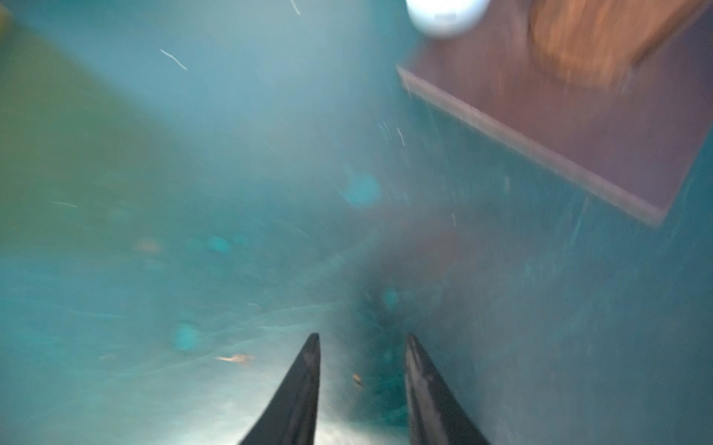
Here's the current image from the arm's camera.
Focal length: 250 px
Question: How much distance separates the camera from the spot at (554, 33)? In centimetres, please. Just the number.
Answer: 13.8

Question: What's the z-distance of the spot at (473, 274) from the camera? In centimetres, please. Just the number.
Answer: 12.5

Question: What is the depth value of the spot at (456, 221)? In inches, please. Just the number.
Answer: 5.3

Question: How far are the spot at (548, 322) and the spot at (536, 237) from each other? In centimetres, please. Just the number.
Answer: 3.7

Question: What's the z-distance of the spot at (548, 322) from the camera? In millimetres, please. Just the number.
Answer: 115

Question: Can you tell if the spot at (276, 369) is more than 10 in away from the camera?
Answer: no

